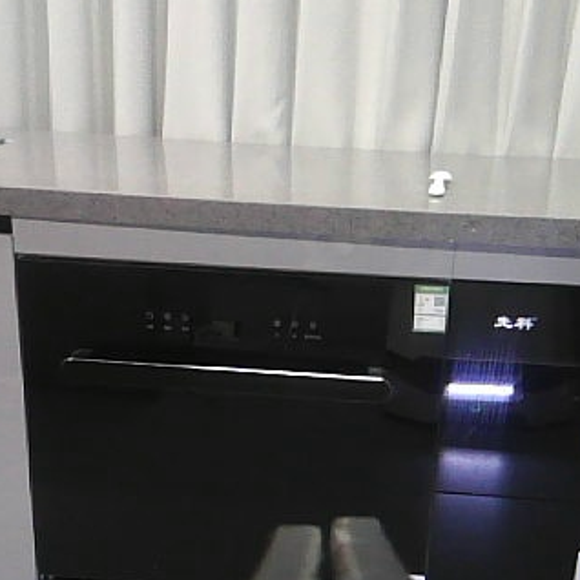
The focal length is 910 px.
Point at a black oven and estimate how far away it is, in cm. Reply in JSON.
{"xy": [214, 407], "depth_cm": 125.7}
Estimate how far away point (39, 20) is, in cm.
178.2
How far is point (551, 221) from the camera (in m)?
1.125
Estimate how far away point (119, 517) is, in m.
1.330
